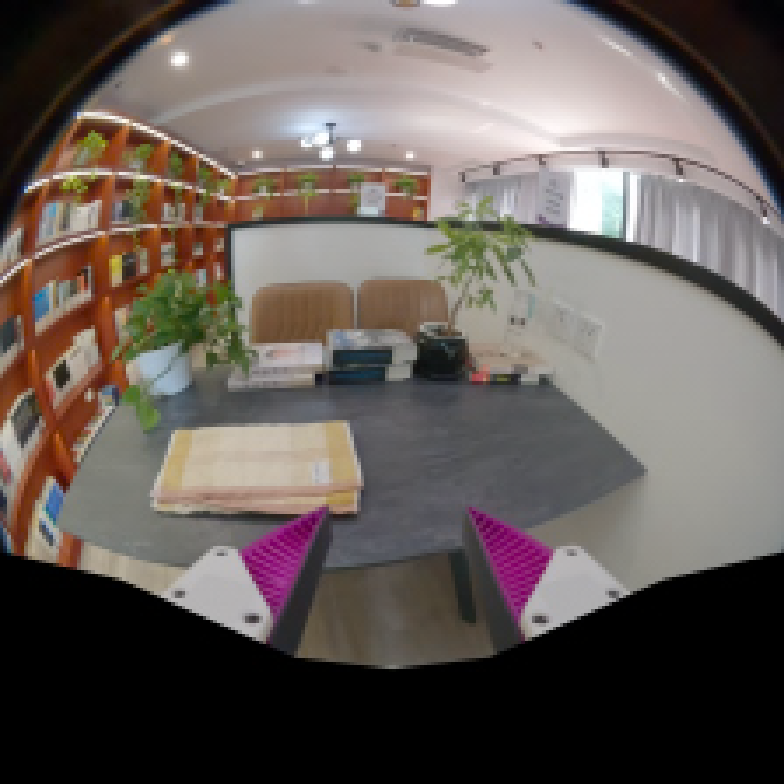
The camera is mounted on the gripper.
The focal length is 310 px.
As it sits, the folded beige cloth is 2.8 cm tall.
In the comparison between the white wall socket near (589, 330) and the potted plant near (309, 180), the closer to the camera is the white wall socket.
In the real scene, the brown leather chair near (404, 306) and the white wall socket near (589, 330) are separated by 84.1 cm, point to point.
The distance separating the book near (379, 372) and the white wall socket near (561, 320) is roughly 52.4 cm.
